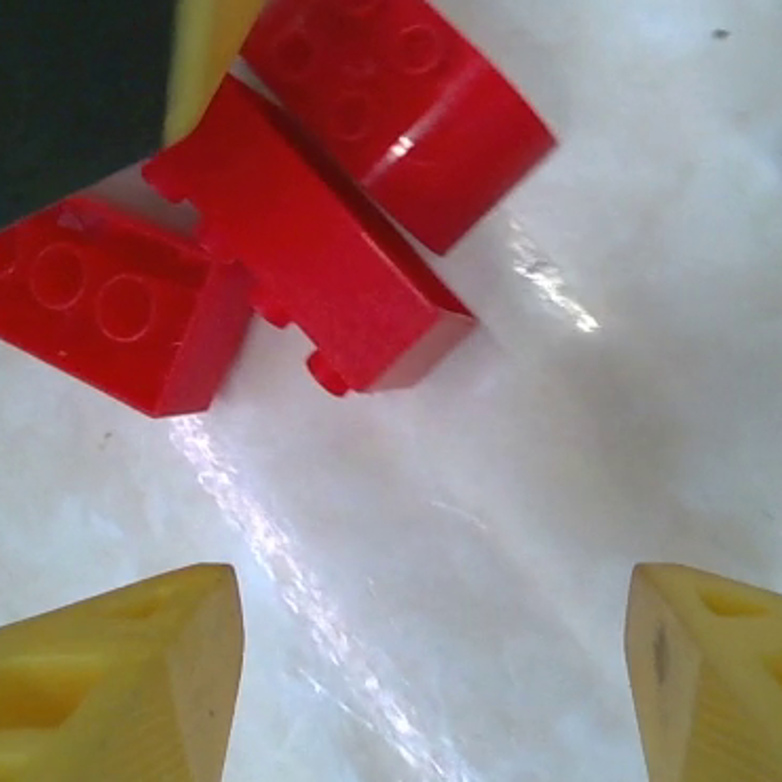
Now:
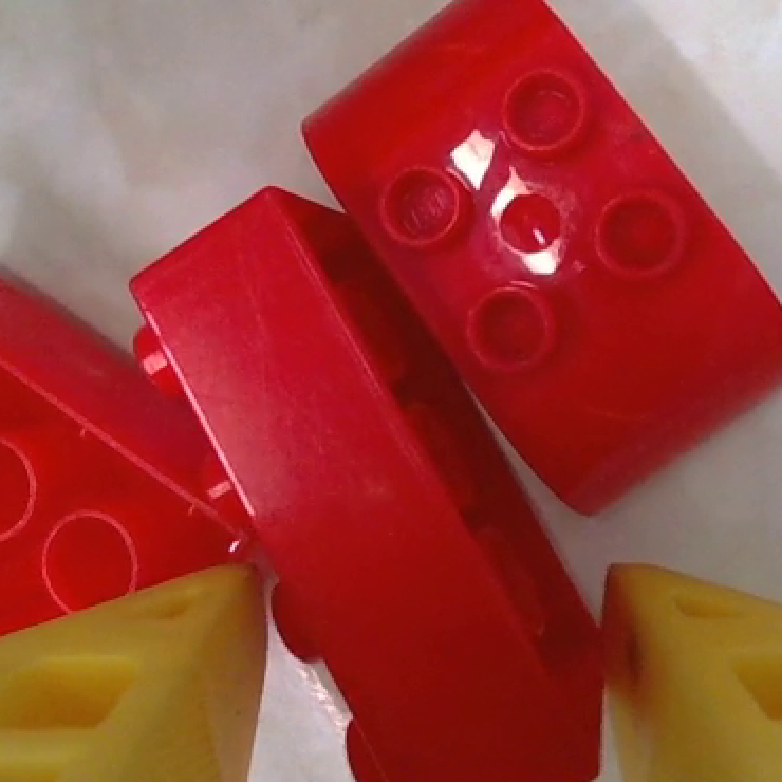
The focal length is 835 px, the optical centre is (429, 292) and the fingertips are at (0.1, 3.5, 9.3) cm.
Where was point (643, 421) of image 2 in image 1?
[458, 181]
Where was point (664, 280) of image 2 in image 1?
[433, 73]
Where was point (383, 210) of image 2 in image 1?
[274, 60]
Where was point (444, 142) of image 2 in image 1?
[305, 17]
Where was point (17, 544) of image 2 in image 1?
[78, 305]
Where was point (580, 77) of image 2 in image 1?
out of view
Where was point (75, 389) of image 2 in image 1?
[116, 212]
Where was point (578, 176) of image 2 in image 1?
[380, 22]
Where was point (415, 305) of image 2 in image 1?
[299, 113]
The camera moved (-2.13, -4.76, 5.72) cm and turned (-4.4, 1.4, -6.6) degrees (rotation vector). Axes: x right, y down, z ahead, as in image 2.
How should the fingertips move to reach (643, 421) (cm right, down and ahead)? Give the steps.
Match in image 1: (458, 181)
Lens distortion: small
Corrected for the turn = (458, 181) rotated by (4.4, -1.4, 6.6) degrees = (454, 118)
Disparity in y = 118 - 421 = -303 px
Pixels from centre = 118 - 292 = -174 px
Depth = (focal length * move down - pixels from centre * move ahead) / disparity = (835 * (-4.76) - (-174) * 5.72) / (-303) = (-3974.6 - (-995.28)) / (-303) = -2979.32 / (-303) = 9.8 cm
Right of the camera = (x - centre x) * depth / focal length = (643 - 429) * 9.8 / 835 = 2.5 cm
Down from the camera = (y - centre y) * depth / focal length = (421 - 292) * 9.8 / 835 = 1.5 cm
Offset = (right, down, depth) - fingertips = (2.5, 1.5, 9.8) - (0.1, 3.5, 9.3) = (2.4, -2.0, 0.5) cm
Between the fingers? maybe
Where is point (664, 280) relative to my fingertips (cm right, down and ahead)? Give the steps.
Match in image 1: (433, 73)
Lens distortion: small
Corrected for the turn = (433, 73) rotated by (4.4, -1.4, 6.6) degrees = (442, 4)
Disparity in y = 4 - 280 = -276 px
Pixels from centre = 4 - 292 = -288 px
Depth = (focal length * move down - pixels from centre * move ahead) / disparity = (835 * (-4.76) - (-288) * 5.72) / (-276) = (-3974.6 - (-1647.36)) / (-276) = -2327.24 / (-276) = 8.4 cm
Right of the camera = (x - centre x) * depth / focal length = (664 - 429) * 8.4 / 835 = 2.4 cm
Down from the camera = (y - centre y) * depth / focal length = (280 - 292) * 8.4 / 835 = -0.1 cm
Offset = (right, down, depth) - fingertips = (2.4, -0.1, 8.4) - (0.1, 3.5, 9.3) = (2.3, -3.6, -0.9) cm
Between the fingers? no
